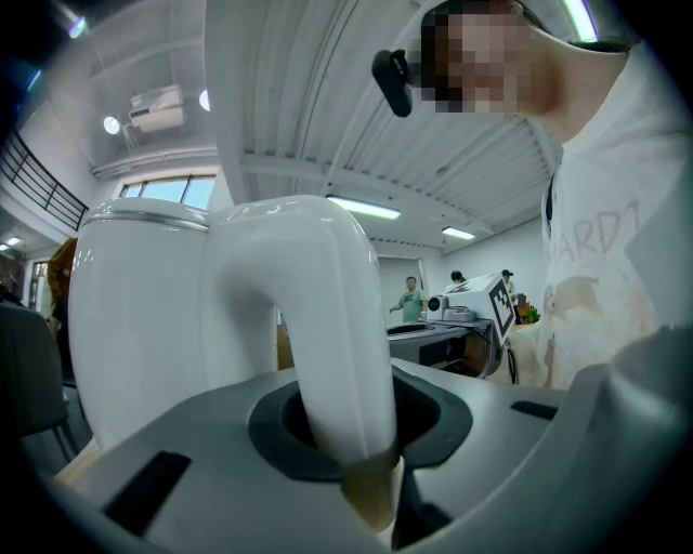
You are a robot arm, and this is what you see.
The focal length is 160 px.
Q1. Estimate depth: pixel 400,166. Measure in cm. Number only.
A1. 184

Q2. distance from camera to pixel 389,317? Measure in cm. Number only.
A2. 415

Q3. Out of pixel 392,197 and pixel 470,271, which is closer in?
A3. pixel 392,197

Q4. Depth of pixel 410,195 from the viewer? Measure in cm. Number only.
A4. 233

Q5. Please report the distance between the lens and pixel 491,225. Measure in cm. Number only.
A5. 337

